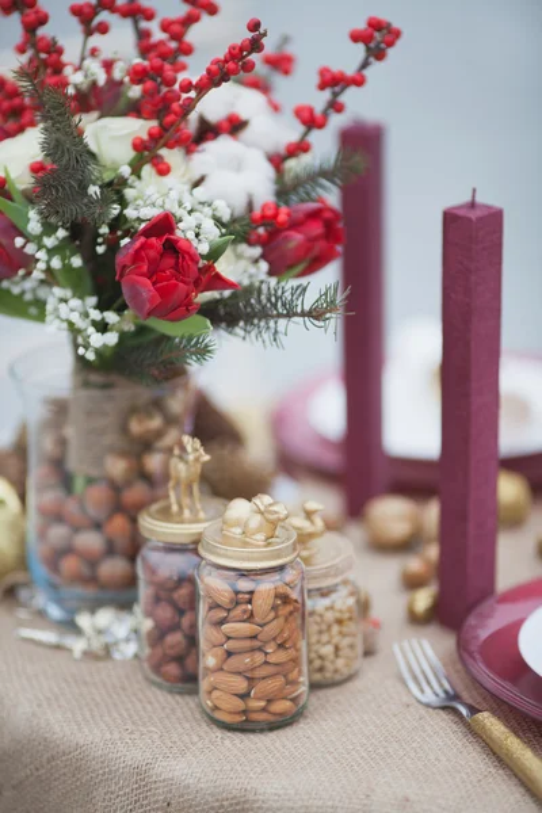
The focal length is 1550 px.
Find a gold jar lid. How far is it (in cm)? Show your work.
Pixel: (251, 535)
Opposite edges: (199, 544), (294, 531)
Apparent span = √((294 - 199)² + (544 - 531)²) = 96 px
Actual span ≈ 5.4 cm
Distance from the camera = focal length × actual span / apparent span = 1550 × 5.4 / 96 = 87.2 cm
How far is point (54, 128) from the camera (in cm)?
89.0
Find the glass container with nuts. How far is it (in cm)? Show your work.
Pixel: (172, 573)
Opposite edges: (164, 687), (186, 435)
Apparent span = √((186 - 164)² + (687 - 435)²) = 253 px
Actual span ≈ 15.4 cm
Distance from the camera = focal length × actual span / apparent span = 1550 × 15.4 / 253 = 94.3 cm
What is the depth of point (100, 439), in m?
1.004
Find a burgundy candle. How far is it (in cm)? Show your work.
Pixel: (468, 408)
Opposite edges: (455, 628), (472, 201)
Apparent span = √((472 - 455)² + (628 - 201)²) = 427 px
Actual span ≈ 26.7 cm
Distance from the camera = focal length × actual span / apparent span = 1550 × 26.7 / 427 = 96.9 cm
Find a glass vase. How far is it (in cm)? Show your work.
Pixel: (92, 473)
Opposite edges: (71, 619), (103, 373)
Apparent span = √((103 - 71)² + (619 - 373)²) = 248 px
Actual span ≈ 16.2 cm
Distance from the camera = focal length × actual span / apparent span = 1550 × 16.2 / 248 = 101.2 cm
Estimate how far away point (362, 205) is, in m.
1.145
